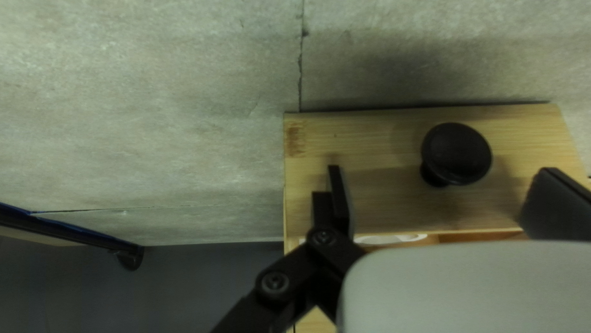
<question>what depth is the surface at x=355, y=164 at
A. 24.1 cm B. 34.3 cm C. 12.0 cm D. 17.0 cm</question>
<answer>D. 17.0 cm</answer>
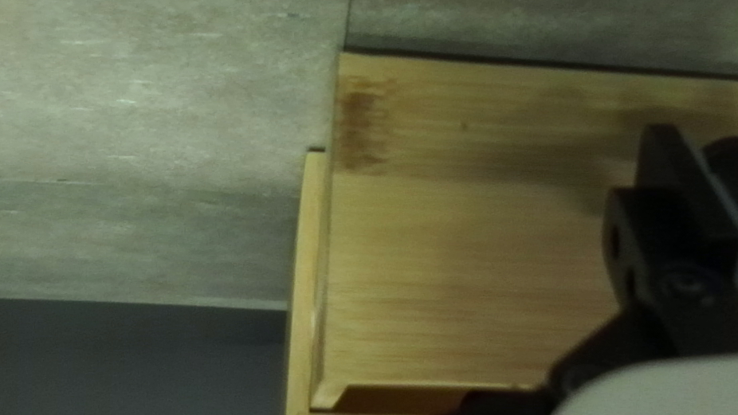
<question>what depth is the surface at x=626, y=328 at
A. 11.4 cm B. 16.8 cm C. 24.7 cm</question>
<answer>A. 11.4 cm</answer>
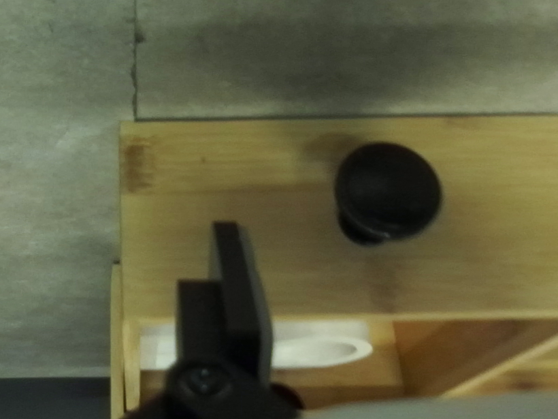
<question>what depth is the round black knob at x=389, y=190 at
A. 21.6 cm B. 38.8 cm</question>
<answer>A. 21.6 cm</answer>
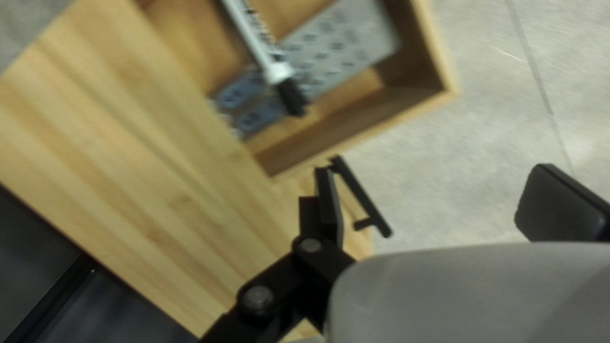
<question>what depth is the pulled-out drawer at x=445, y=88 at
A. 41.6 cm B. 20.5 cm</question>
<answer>B. 20.5 cm</answer>
